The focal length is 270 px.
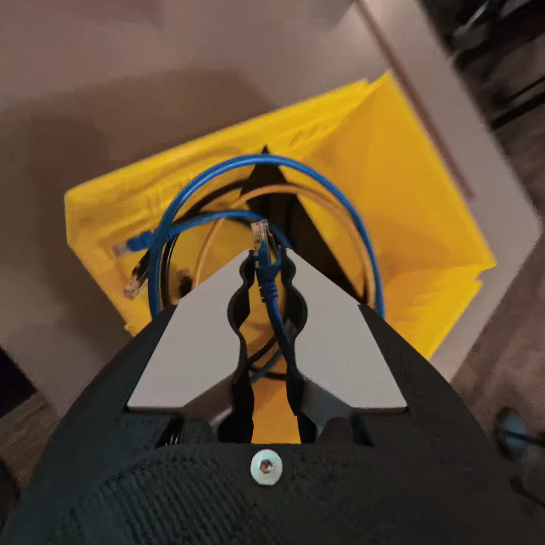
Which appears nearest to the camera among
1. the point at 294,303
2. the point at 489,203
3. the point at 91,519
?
the point at 91,519

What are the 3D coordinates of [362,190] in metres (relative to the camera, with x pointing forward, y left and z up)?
(0.328, -0.106, 0.096)

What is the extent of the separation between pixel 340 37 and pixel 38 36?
0.362m

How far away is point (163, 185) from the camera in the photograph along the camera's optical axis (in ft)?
0.569

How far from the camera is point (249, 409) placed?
235 millimetres

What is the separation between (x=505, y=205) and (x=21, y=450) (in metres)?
1.244

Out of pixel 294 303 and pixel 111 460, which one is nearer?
pixel 111 460

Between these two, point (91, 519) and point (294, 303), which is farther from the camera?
point (294, 303)

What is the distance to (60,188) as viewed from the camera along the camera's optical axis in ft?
0.716

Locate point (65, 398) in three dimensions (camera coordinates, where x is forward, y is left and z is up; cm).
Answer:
(19.6, 15.0, -9.2)

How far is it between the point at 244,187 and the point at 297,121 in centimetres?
6.8

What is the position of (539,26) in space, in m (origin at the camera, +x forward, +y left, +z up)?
(1.458, -1.375, 1.264)

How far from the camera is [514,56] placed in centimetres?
228.4

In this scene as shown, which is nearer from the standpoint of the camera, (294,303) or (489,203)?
(294,303)

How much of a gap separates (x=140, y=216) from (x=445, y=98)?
1.828 feet

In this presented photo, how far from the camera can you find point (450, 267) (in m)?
0.303

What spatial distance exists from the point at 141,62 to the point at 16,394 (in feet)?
1.240

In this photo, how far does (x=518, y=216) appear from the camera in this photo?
0.520m

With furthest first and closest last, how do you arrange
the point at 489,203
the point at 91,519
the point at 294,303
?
1. the point at 489,203
2. the point at 294,303
3. the point at 91,519

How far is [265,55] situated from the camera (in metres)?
0.334

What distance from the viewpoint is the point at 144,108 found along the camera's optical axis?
0.259 meters

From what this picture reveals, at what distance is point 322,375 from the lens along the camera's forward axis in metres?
0.071

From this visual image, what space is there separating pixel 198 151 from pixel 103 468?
160 millimetres
